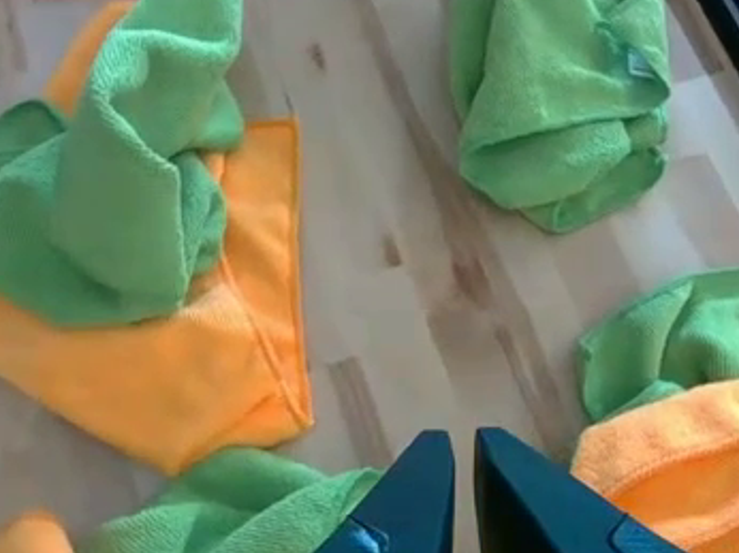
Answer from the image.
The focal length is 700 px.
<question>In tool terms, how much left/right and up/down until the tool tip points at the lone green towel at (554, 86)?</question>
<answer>Right: 7.3 centimeters / up: 5.7 centimeters.</answer>
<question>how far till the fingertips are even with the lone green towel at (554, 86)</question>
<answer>33.5 centimeters.</answer>
